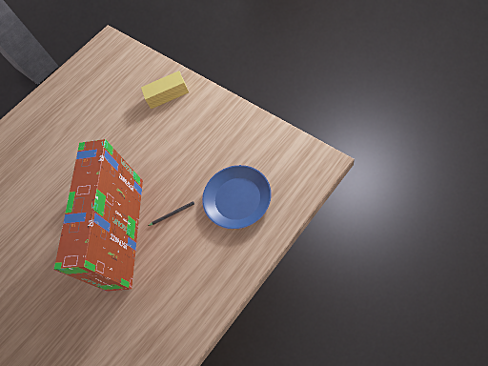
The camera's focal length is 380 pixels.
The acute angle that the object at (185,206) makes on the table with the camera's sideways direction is 25°.
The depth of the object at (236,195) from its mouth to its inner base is 0.5 in.
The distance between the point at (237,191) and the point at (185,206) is 4.7 in.
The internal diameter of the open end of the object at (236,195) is 5.7 in.
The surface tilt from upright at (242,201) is 90°.
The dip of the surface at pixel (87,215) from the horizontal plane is 1°.
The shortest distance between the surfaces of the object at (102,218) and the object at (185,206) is 0.9 in.
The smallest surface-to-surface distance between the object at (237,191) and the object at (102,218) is 5.9 in.
